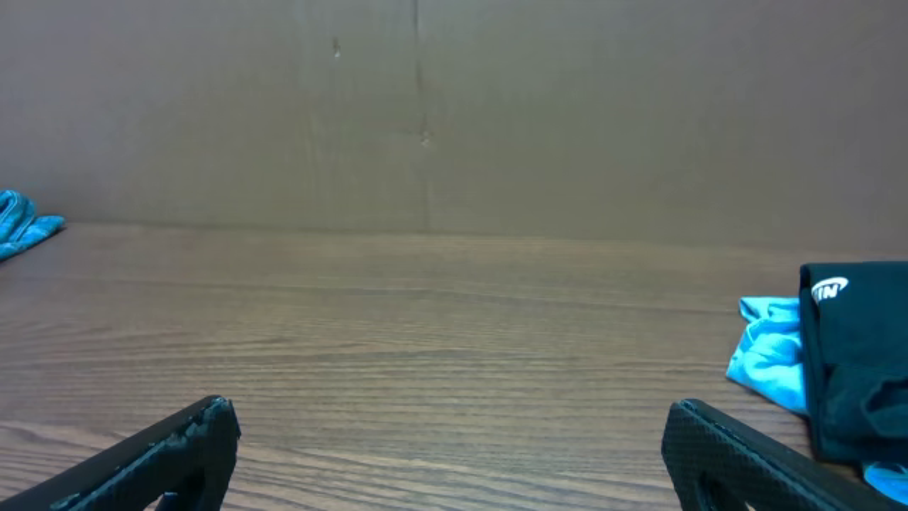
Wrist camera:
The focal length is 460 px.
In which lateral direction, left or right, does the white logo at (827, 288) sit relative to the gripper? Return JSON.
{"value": "right"}

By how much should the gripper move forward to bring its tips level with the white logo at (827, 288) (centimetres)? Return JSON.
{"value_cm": 23.9}

